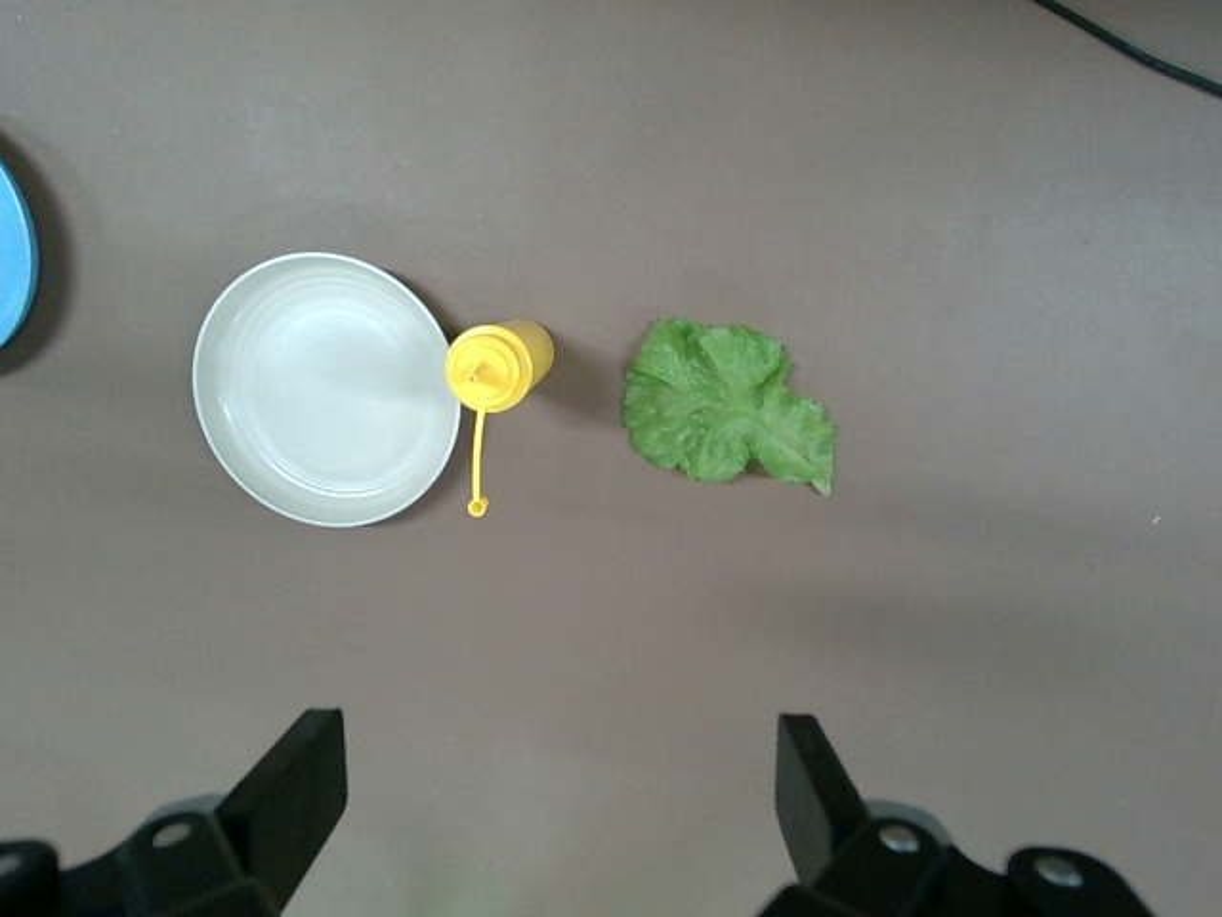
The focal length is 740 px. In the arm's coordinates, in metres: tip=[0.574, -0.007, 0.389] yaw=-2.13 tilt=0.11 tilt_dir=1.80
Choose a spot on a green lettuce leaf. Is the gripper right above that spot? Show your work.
Green lettuce leaf: pixel (728, 402)
Going straight down, the gripper lands at: (635, 442)
Offset right in the picture ≈ 0.067 m
Offset up in the picture ≈ 0.030 m
Picture right, in the arm's axes = (cos(yaw), sin(yaw)) = (cos(-2.13), sin(-2.13)) = (-0.531, -0.848)
Picture up, in the arm's axes = (-sin(yaw), cos(yaw)) = (0.848, -0.531)
Move = offset right × picture right + offset up × picture up = 0.067 × (-0.531, -0.848) + 0.030 × (0.848, -0.531) = (-0.010, -0.073) m
New position = tip + move = (0.574, -0.007) + (-0.010, -0.073) = (0.564, -0.080) m
Length of the move = √((-0.010)² + (-0.073)²) = 0.074 m
Lined up (within 0.02 m)? 0.074 ≥ 0.02, so no
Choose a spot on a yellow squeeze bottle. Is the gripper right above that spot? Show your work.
Yellow squeeze bottle: pixel (497, 365)
Going straight down, the gripper lands at: (635, 442)
Offset right in the picture ≈ -0.065 m
Offset up in the picture ≈ 0.067 m
Picture right, in the arm's axes = (cos(yaw), sin(yaw)) = (cos(-2.13), sin(-2.13)) = (-0.531, -0.848)
Picture up, in the arm's axes = (-sin(yaw), cos(yaw)) = (0.848, -0.531)
Move = offset right × picture right + offset up × picture up = -0.065 × (-0.531, -0.848) + 0.067 × (0.848, -0.531) = (0.091, 0.020) m
New position = tip + move = (0.574, -0.007) + (0.091, 0.020) = (0.665, 0.013) m
Length of the move = √(0.091² + 0.020²) = 0.093 m
Lined up (within 0.02 m)? 0.093 ≥ 0.02, so no
